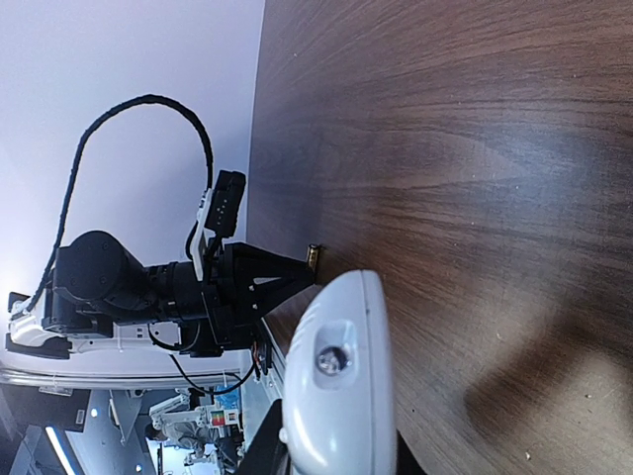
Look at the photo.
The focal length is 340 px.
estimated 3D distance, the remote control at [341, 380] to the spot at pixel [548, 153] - 0.112 m
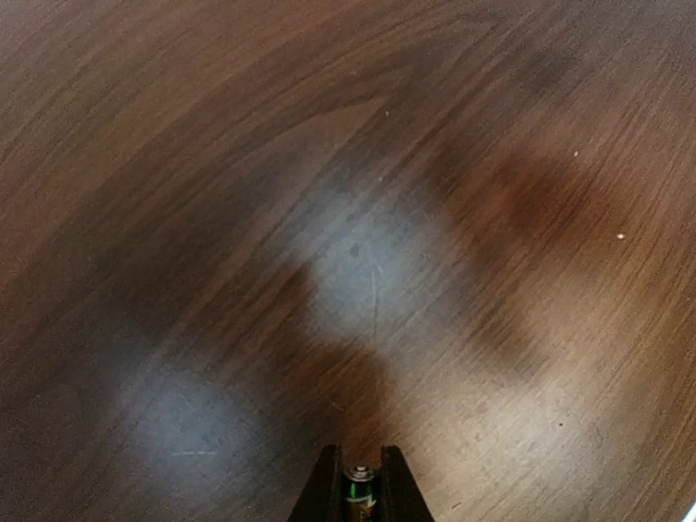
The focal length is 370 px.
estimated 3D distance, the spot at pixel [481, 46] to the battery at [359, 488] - 0.186 m
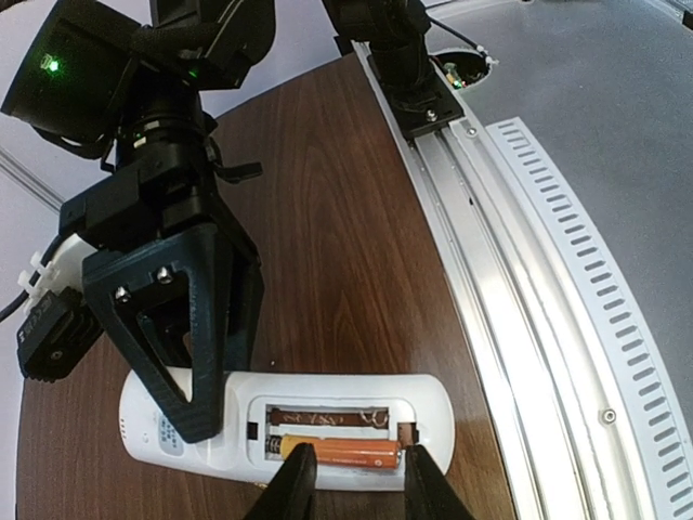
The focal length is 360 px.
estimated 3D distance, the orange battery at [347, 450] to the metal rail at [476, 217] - 0.229 m
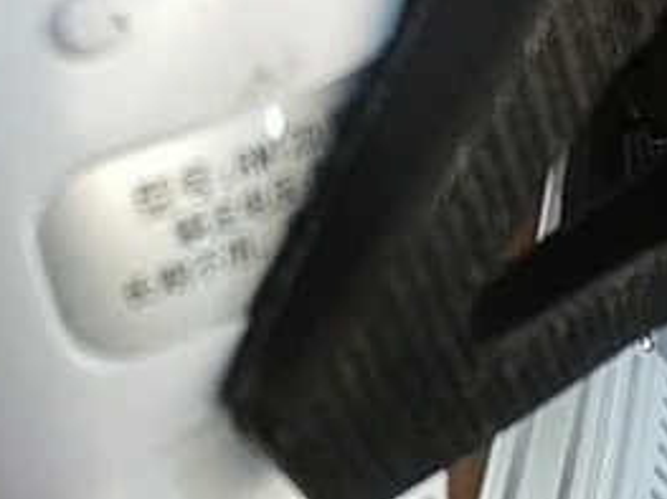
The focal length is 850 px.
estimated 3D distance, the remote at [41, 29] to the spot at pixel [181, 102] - 0.008 m
